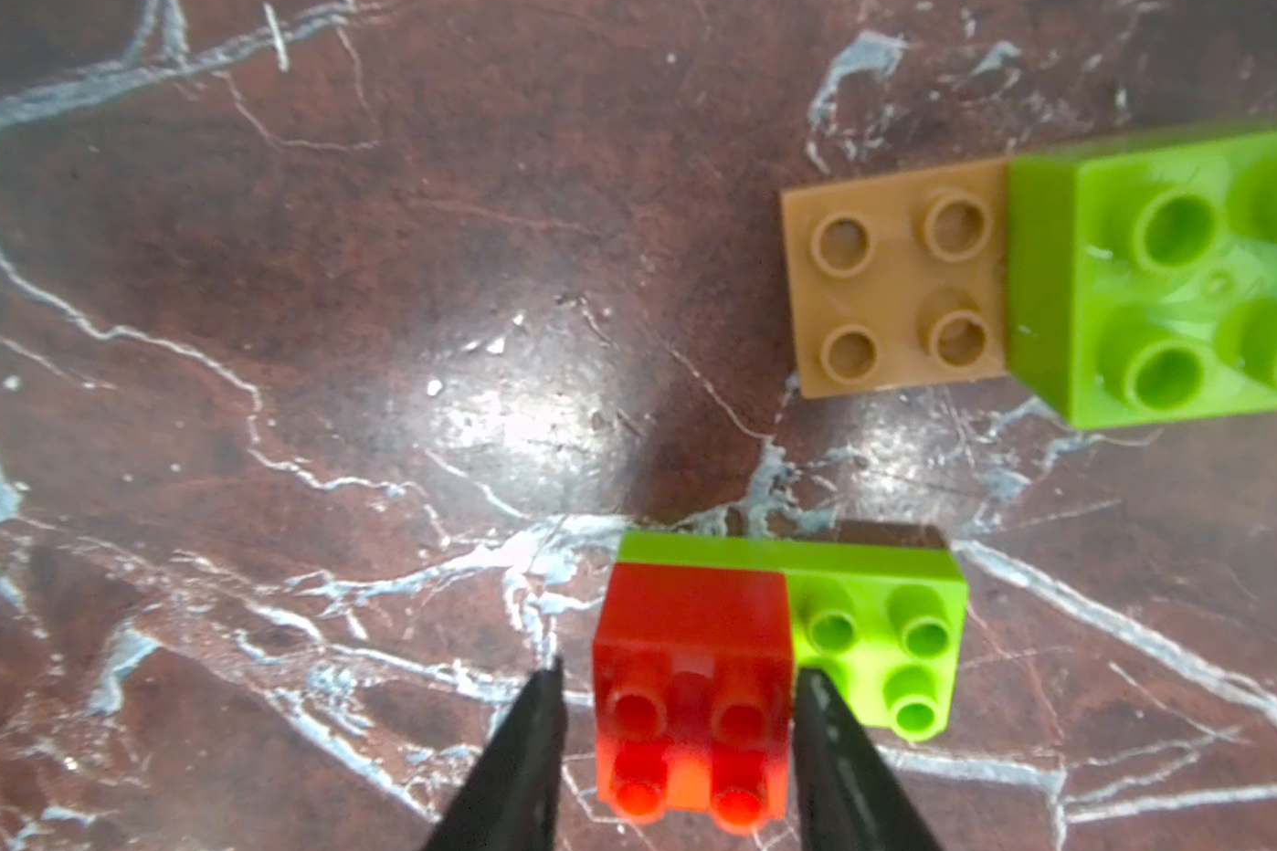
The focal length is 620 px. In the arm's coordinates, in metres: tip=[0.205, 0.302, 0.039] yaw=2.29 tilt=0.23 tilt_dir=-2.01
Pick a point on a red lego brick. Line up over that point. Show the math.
Red lego brick: at (691, 626)
Spot straight below the gripper: (679, 696)
Offset right in the image: about 0.002 m
Offset up in the image: about 0.008 m
Image right, in the arm's axes = (cos(yaw), sin(yaw)) = (cos(2.29), sin(2.29)) = (-0.659, 0.752)
Image up, in the arm's axes = (-sin(yaw), cos(yaw)) = (-0.752, -0.659)
Move = offset right * image right + offset up * image up = 0.002 * (-0.659, 0.752) + 0.008 * (-0.752, -0.659) = (-0.007, -0.004) m
Goal = tip + move = (0.205, 0.302) + (-0.007, -0.004) = (0.198, 0.298) m
Length of the move = sqrt((-0.007)^2 + (-0.004)^2) = 0.008 m
Lined up before the move (within 0.02 m)? 0.008 < 0.02, so yes
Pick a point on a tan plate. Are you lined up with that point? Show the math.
Tan plate: at (893, 287)
Spot straight below the gripper: (679, 696)
Offset right in the image: about 0.031 m
Offset up in the image: about 0.058 m
Image right, in the arm's axes = (cos(yaw), sin(yaw)) = (cos(2.29), sin(2.29)) = (-0.659, 0.752)
Image up, in the arm's axes = (-sin(yaw), cos(yaw)) = (-0.752, -0.659)
Move = offset right * image right + offset up * image up = 0.031 * (-0.659, 0.752) + 0.058 * (-0.752, -0.659) = (-0.064, -0.015) m
Goal = tip + move = (0.205, 0.302) + (-0.064, -0.015) = (0.141, 0.287) m
Length of the move = sqrt((-0.064)^2 + (-0.015)^2) = 0.066 m
Lined up (within 0.02 m)? 0.066 >= 0.02, so no
